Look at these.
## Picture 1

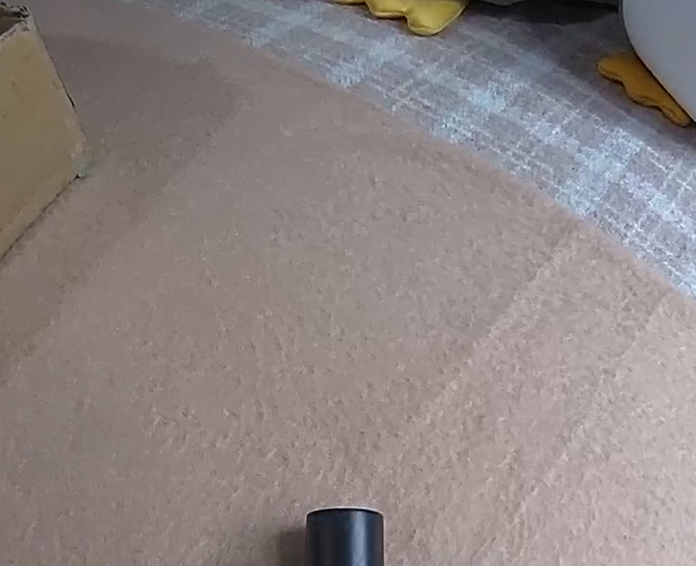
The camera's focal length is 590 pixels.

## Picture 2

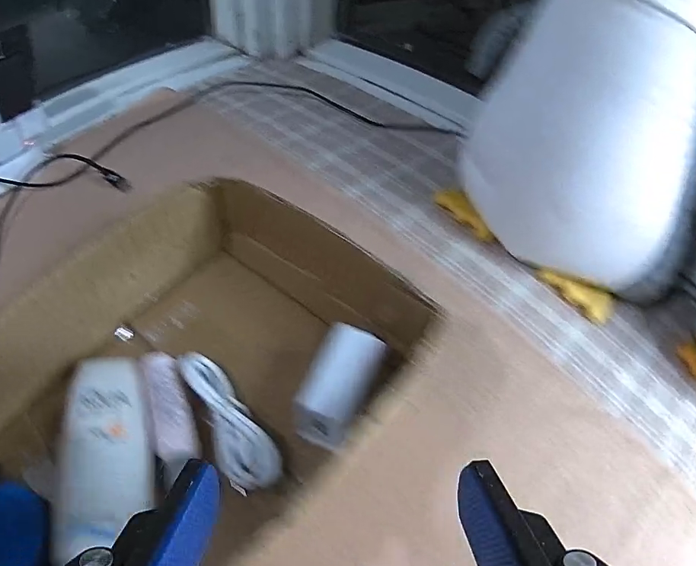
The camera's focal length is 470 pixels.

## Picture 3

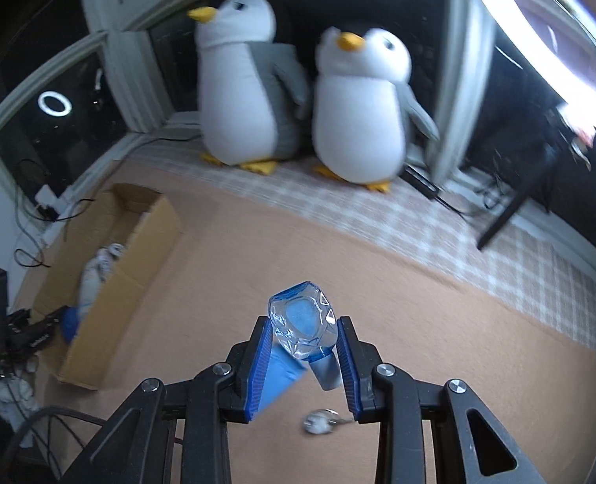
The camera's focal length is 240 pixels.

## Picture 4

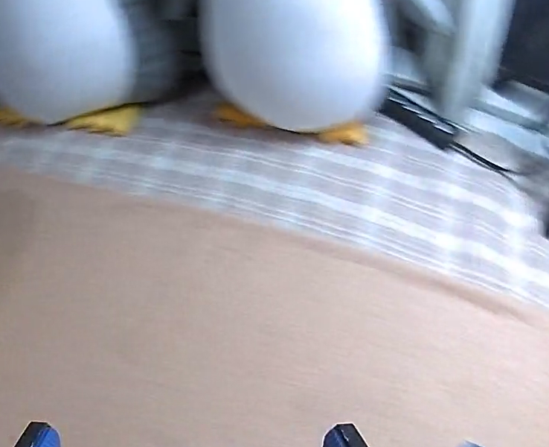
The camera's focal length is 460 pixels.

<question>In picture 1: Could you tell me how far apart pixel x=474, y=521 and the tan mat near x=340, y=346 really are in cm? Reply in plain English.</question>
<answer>5.5 cm</answer>
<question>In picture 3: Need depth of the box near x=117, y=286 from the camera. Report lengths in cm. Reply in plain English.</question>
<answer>Close to 20.4 cm.</answer>
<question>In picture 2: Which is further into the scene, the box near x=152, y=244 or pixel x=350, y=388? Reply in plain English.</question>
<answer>the box near x=152, y=244</answer>
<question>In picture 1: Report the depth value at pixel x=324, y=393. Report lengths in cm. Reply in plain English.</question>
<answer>I'd estimate 14.4 cm.</answer>
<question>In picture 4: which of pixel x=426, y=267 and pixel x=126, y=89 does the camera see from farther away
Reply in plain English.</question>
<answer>I'd go with pixel x=126, y=89.</answer>
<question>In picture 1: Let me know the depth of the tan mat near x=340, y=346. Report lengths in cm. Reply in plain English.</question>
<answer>Close to 15.1 cm.</answer>
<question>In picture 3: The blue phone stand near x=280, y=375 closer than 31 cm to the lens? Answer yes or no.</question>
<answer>Yes.</answer>
